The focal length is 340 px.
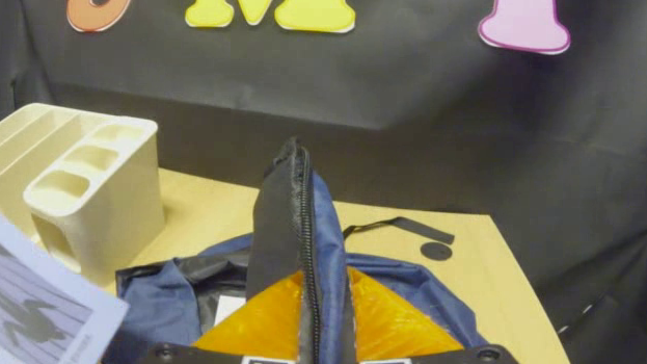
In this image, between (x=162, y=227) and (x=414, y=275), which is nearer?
(x=414, y=275)

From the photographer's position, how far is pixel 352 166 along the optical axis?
633 millimetres

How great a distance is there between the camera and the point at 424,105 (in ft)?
1.798

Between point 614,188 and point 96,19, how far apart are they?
50.07 inches

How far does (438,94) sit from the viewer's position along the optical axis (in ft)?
1.751

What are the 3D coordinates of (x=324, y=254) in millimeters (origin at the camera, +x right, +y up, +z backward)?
(1, -36, -147)

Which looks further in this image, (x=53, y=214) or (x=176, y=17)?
(x=176, y=17)

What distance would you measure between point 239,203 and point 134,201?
246mm

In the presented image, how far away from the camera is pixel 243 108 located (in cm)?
62.4

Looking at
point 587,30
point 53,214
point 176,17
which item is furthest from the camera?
point 176,17

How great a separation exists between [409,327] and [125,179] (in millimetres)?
404

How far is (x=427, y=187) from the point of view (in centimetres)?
62.4

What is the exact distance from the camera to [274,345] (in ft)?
0.294

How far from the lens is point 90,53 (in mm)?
654

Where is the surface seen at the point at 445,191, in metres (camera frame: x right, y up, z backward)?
(0.230, -0.024, -0.621)

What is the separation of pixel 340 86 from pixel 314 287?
50.2 centimetres

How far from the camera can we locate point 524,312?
0.380 m

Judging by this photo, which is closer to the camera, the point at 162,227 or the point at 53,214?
the point at 53,214

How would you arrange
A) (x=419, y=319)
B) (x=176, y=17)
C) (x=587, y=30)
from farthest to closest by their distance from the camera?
(x=176, y=17)
(x=587, y=30)
(x=419, y=319)

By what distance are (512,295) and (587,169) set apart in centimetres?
33.0

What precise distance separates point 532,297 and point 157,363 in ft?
1.656

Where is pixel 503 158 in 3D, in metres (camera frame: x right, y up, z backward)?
(0.327, 0.042, -0.562)

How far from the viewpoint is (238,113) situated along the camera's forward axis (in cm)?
63.0
